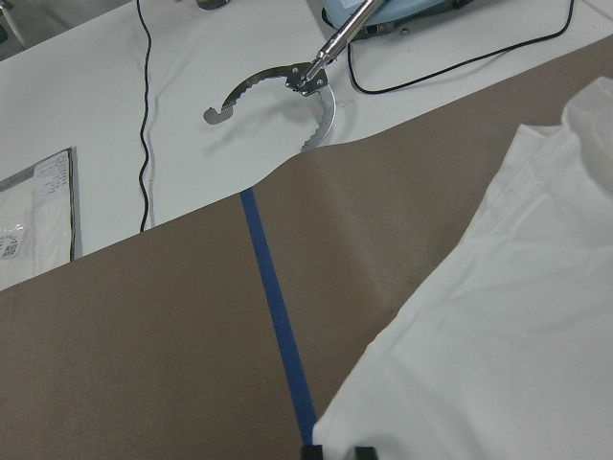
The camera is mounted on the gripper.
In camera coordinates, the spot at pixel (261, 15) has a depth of 68.1 cm.
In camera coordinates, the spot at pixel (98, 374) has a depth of 27.6 cm.
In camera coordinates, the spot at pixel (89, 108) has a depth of 66.6 cm.
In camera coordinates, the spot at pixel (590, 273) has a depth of 22.2 cm.
